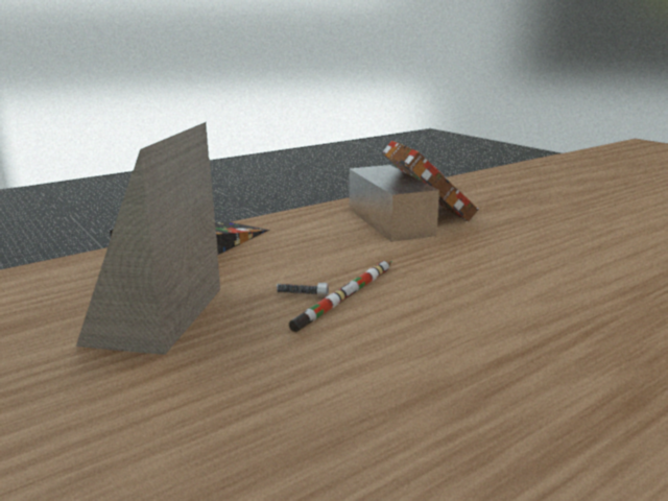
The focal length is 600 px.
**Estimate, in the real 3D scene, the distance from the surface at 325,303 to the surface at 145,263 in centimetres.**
About 14.0 centimeters

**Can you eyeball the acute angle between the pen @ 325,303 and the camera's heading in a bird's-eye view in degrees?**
About 34°

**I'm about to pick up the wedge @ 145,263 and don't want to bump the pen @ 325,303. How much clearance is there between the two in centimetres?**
About 7.5 centimeters

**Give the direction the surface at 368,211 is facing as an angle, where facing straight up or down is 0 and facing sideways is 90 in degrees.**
About 90°

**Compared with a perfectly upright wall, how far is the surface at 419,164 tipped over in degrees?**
About 0°

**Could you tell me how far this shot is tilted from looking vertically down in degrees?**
About 69°

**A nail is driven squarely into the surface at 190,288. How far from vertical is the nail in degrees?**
About 90°

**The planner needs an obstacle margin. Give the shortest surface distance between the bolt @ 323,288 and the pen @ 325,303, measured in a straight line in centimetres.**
About 0.5 centimeters

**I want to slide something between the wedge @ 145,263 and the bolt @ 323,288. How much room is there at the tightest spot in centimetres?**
About 5.0 centimeters

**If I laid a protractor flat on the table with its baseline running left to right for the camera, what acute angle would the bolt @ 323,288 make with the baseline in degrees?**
About 9°

